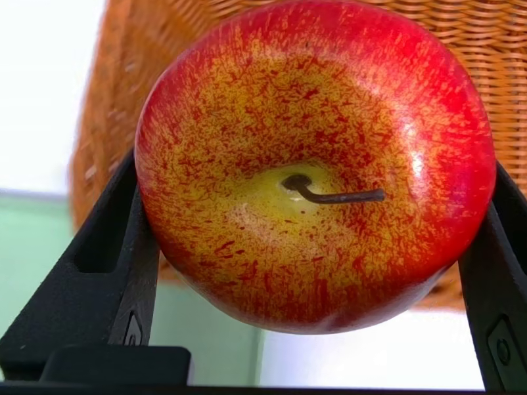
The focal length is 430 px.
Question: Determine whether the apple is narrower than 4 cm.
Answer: no

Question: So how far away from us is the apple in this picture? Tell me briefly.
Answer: Close to 7.6 cm.

